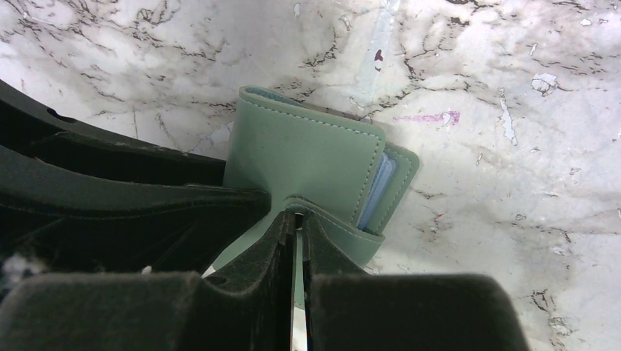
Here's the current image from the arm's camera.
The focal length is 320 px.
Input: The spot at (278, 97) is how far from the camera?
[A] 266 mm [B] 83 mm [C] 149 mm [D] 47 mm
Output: [C]
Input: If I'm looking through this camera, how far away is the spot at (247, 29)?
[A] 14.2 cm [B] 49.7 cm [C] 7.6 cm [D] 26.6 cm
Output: [A]
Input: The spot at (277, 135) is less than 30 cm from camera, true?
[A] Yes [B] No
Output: [A]
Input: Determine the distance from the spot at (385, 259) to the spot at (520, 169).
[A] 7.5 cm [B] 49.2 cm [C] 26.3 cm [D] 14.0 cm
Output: [A]
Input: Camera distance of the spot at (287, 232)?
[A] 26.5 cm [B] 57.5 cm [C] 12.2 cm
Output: [C]
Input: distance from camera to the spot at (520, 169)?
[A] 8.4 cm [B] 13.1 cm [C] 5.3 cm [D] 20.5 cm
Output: [B]
